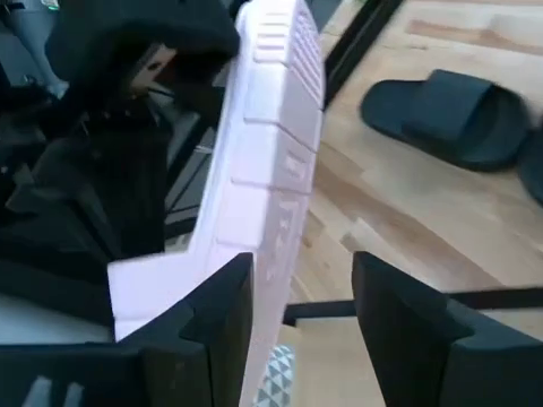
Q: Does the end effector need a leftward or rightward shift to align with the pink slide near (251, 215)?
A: Should be left.
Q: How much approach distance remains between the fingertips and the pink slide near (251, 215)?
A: Still 3.5 centimetres.
